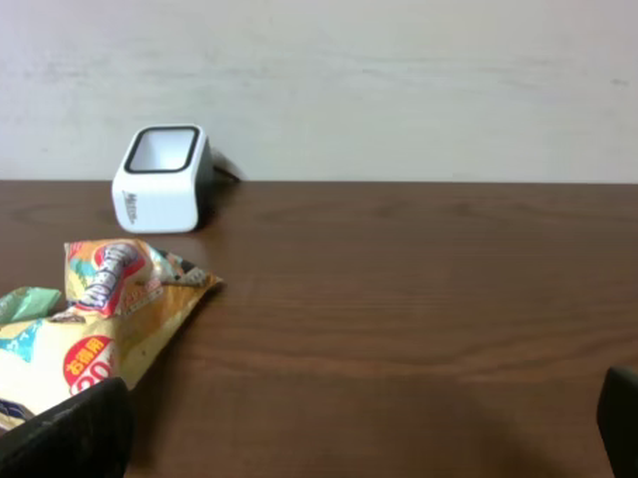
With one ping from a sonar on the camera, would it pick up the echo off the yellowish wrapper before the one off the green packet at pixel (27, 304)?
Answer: yes
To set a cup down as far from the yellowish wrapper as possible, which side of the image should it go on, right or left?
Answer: right
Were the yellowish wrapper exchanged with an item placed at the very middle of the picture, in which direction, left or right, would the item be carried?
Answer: left
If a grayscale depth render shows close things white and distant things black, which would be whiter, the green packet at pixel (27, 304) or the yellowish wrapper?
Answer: the yellowish wrapper
